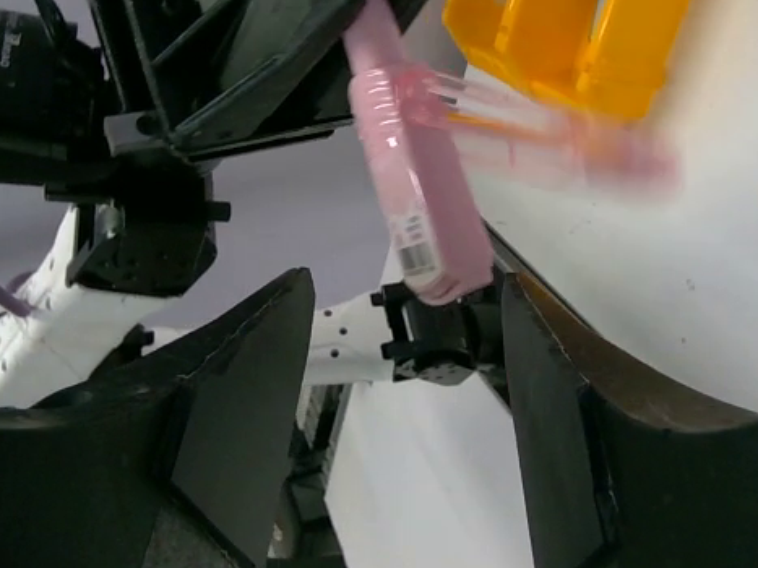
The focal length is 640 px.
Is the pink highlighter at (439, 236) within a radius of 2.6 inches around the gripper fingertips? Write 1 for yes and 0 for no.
1
